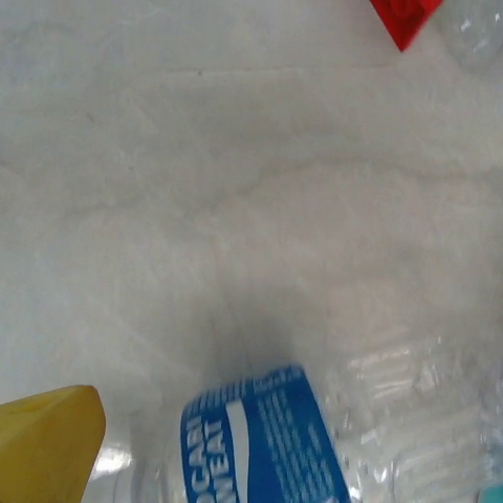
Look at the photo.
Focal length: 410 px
(1) Would you say the blue label at 255,440 is less than 7.1 centimetres from the gripper's fingertips?
Solution: yes
(2) can u tell if the Pocari Sweat bottle at 405,423 is left or right of gripper
Solution: right
(3) Robot self-check: advance 17 centimetres in gripper direction; still short of the Pocari Sweat bottle at 405,423?
Solution: no
